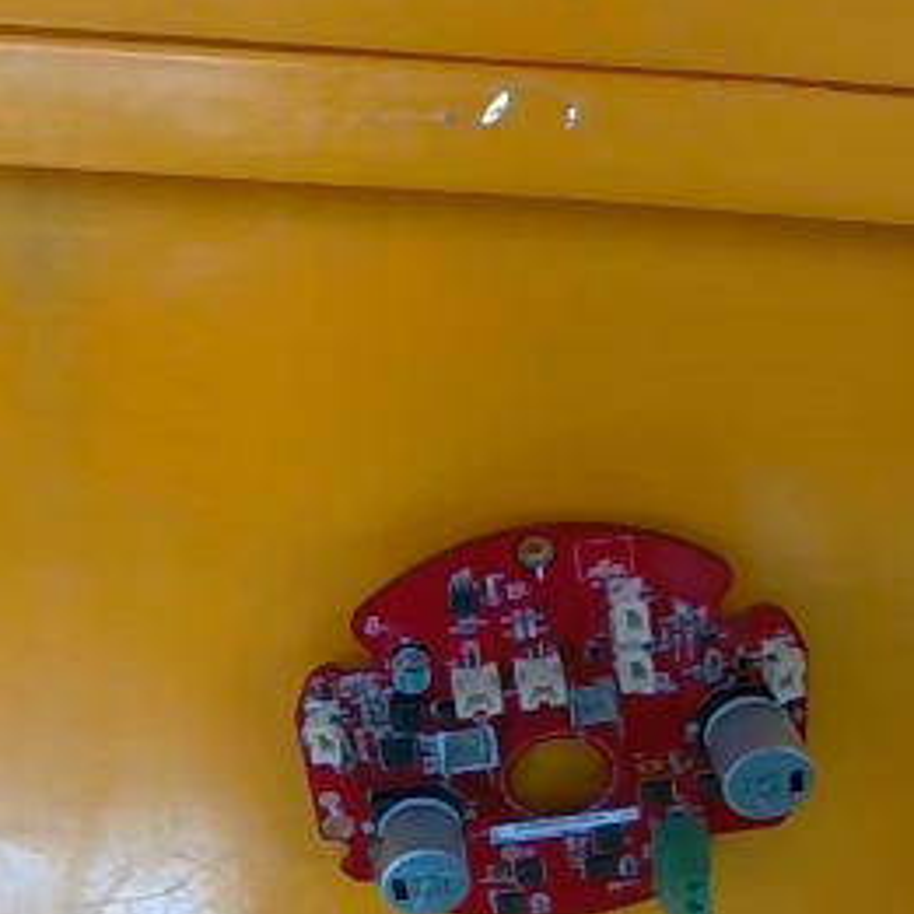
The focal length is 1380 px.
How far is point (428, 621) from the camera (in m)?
0.242
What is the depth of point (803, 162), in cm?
16.3
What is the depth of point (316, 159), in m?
0.163
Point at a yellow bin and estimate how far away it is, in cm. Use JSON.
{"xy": [40, 1], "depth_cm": 15.7}
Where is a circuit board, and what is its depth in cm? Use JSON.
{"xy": [460, 681], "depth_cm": 24.3}
